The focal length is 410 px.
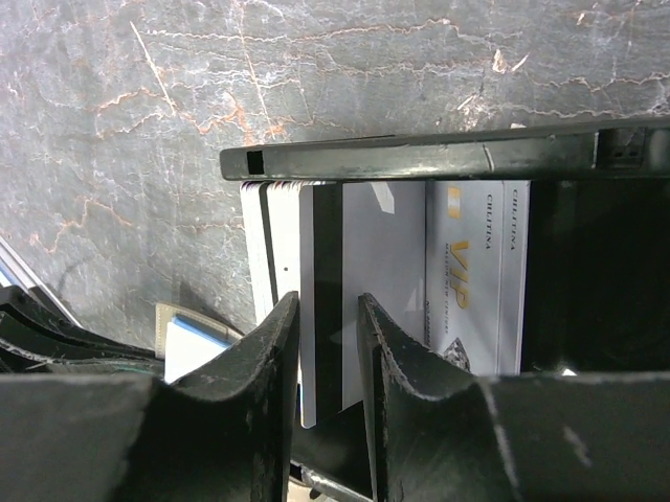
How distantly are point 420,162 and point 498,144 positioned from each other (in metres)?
0.017

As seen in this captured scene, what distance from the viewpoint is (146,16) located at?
10.09 inches

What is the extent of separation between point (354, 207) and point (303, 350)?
5.0 cm

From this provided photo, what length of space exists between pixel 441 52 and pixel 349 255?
0.290 ft

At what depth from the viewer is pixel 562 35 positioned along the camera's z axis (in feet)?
0.438

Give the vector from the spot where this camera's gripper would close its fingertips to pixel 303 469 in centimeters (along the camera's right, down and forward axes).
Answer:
(-0.9, 6.4, 0.3)

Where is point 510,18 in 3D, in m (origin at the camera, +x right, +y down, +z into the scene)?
(0.062, -0.081, 0.141)

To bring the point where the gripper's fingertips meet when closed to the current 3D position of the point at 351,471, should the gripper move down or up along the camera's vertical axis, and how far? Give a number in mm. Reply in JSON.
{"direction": "down", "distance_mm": 60}

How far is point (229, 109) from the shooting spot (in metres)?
0.234

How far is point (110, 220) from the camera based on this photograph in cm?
35.6

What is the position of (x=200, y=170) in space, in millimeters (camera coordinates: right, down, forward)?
(-86, -53, 264)

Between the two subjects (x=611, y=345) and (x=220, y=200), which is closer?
(x=611, y=345)

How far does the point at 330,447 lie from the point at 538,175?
12.5 cm

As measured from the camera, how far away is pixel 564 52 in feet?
0.442

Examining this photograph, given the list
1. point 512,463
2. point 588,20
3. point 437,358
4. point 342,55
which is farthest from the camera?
point 342,55

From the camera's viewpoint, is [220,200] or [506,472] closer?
[506,472]

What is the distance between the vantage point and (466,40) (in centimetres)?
15.1

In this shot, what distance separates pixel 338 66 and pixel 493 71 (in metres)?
0.070

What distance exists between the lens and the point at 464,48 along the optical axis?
15.3 centimetres

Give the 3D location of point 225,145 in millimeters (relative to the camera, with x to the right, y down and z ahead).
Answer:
(-64, -63, 243)

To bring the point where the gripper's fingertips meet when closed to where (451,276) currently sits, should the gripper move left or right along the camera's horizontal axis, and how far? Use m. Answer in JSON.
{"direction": "right", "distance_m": 0.049}

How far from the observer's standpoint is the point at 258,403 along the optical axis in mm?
60

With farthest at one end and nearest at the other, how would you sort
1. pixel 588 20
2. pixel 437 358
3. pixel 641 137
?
pixel 588 20, pixel 437 358, pixel 641 137

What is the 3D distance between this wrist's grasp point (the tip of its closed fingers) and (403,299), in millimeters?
35

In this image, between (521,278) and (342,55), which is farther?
(342,55)

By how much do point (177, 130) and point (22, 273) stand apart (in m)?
0.438

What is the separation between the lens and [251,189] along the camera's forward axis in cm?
15.9
